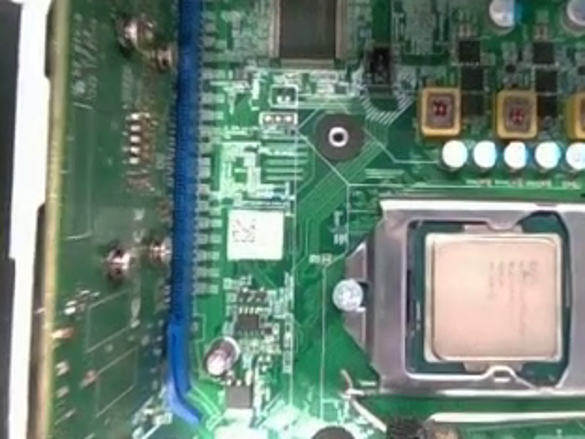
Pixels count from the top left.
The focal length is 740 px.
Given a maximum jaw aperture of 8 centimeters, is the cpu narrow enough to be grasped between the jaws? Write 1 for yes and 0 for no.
1
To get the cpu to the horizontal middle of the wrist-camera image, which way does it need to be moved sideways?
Left
